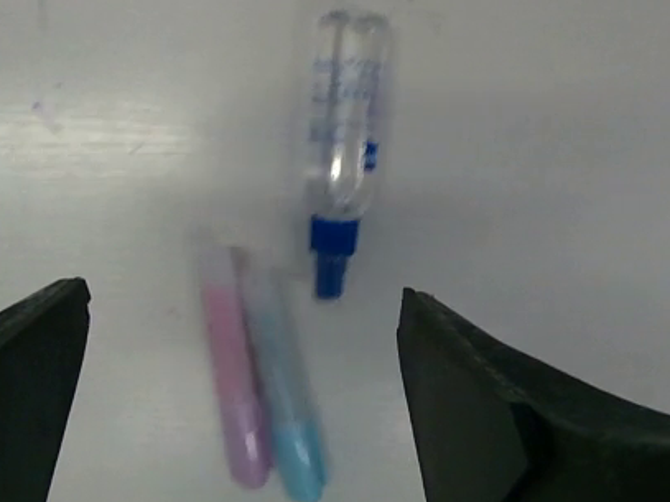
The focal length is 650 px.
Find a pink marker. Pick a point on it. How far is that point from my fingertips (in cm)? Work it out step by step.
Where the fingertips would meet: at (238, 299), depth: about 14.9 cm
Pink marker: at (244, 422), depth: about 30.4 cm
Forward = object depth - fingertip depth = 30.4 - 14.9 = 15.5 cm
Right of the fingertips: about -0.4 cm
Down from the fingertips: about 7.5 cm
Distance = sqrt(forward^2 + right^2 + down^2) = sqrt(15.5^2 + (-0.4)^2 + 7.5^2) = 17.2 cm
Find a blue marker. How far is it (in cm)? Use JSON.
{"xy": [295, 433], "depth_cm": 30.6}
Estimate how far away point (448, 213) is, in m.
0.32
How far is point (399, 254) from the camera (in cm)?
31.6
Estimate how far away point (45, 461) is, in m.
0.12
